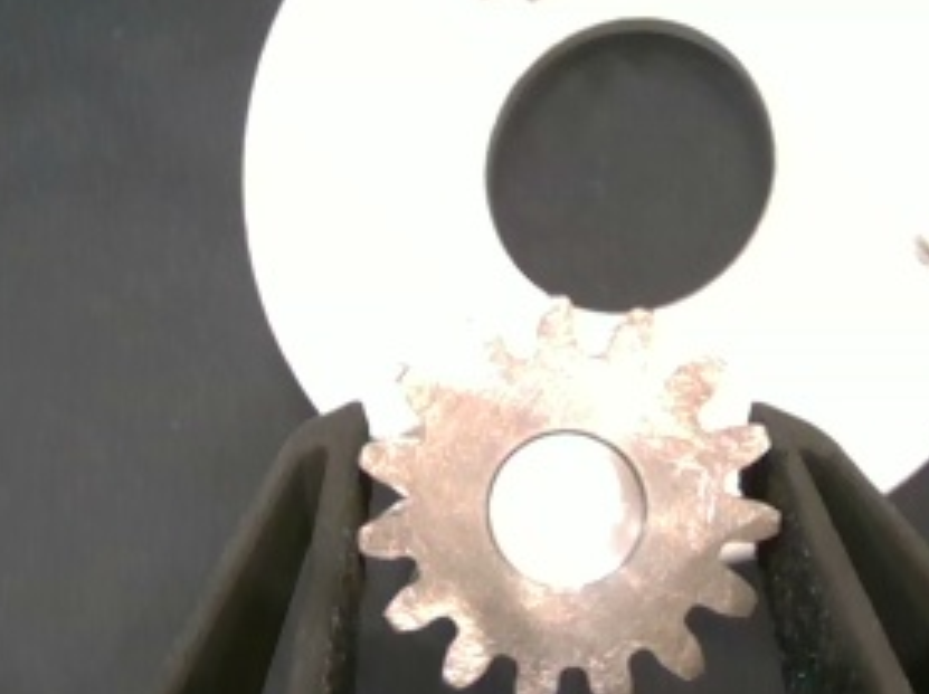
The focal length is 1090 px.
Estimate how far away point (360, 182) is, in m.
0.194
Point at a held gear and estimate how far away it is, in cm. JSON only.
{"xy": [565, 548], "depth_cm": 10.8}
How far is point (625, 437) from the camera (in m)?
0.105
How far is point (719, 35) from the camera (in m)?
0.180
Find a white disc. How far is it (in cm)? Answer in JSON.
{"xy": [370, 186], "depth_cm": 19.3}
